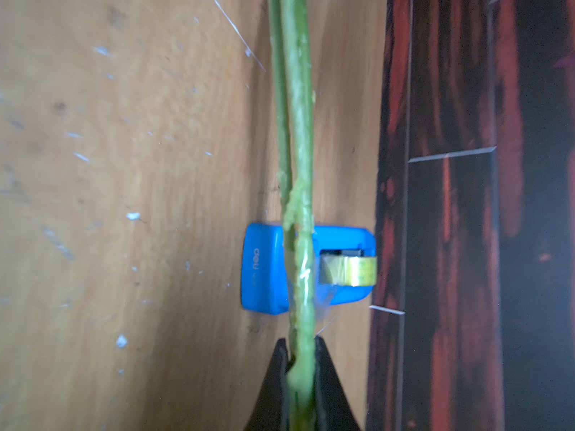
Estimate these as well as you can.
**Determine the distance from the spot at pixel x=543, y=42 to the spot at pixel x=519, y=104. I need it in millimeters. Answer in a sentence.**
The direct distance between the spot at pixel x=543, y=42 and the spot at pixel x=519, y=104 works out to 84 millimeters.

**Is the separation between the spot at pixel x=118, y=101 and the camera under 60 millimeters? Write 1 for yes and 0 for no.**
0

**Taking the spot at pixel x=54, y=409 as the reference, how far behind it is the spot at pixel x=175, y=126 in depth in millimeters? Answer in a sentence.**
In this image, the spot at pixel x=175, y=126 is behind the spot at pixel x=54, y=409 by roughly 35 millimeters.

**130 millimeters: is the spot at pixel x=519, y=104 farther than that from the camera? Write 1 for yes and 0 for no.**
1

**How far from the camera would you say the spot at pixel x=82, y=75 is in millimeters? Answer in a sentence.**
The range from the camera to the spot at pixel x=82, y=75 is 92 millimeters.

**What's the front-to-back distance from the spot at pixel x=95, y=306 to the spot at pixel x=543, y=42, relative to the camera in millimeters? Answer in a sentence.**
Compared with the spot at pixel x=95, y=306, the spot at pixel x=543, y=42 is farther from the lens by 218 millimeters.

